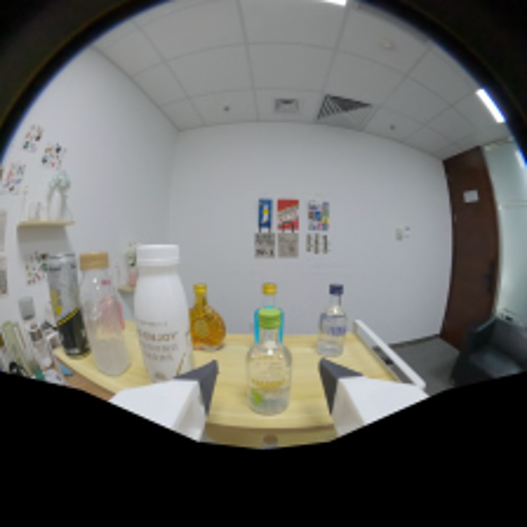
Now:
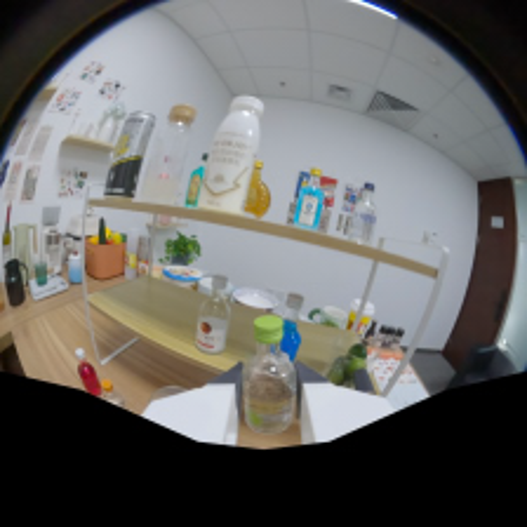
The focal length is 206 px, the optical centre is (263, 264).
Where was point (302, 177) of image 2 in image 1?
[262, 206]
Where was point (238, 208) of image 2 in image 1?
hidden
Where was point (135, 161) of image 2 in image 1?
[75, 315]
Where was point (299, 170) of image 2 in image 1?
[258, 198]
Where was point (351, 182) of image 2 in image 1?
[313, 198]
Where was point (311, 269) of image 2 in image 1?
[290, 295]
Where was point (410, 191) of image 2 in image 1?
[374, 192]
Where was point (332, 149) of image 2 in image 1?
[288, 168]
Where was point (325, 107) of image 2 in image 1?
[274, 123]
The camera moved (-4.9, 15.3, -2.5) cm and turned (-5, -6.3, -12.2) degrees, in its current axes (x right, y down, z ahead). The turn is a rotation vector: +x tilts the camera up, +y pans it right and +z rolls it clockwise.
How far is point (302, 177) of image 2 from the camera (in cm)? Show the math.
In image 1: (262, 206)
Lens distortion: too large to triangulate
Depth ~ 185.2 cm
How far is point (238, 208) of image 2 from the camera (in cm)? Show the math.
In image 1: hidden, so can't triangulate
Depth ~ 20.9 cm
